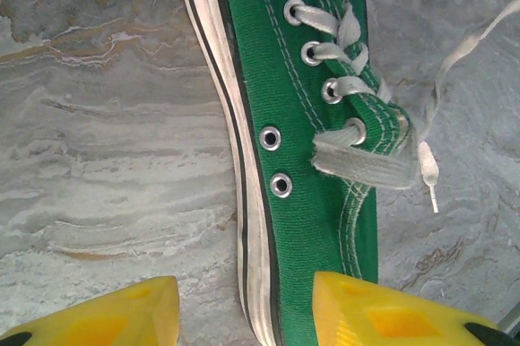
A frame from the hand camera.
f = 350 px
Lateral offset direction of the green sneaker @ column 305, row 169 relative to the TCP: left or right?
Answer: right
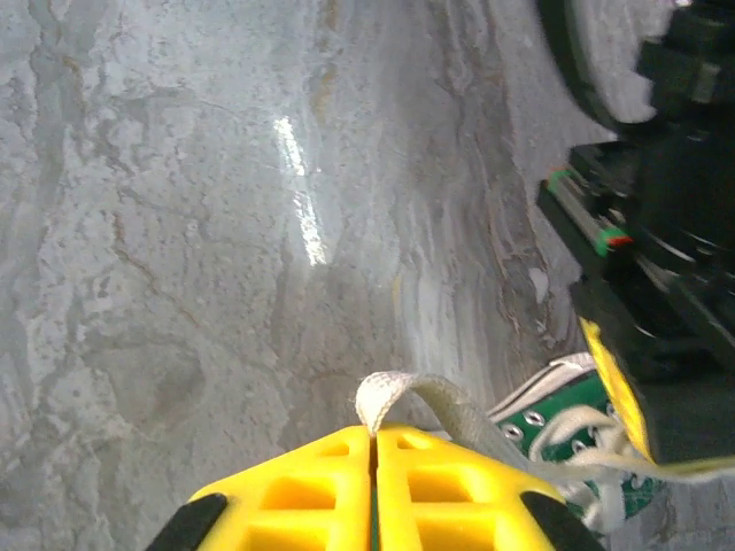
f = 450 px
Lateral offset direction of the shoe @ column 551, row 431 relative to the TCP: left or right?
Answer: right
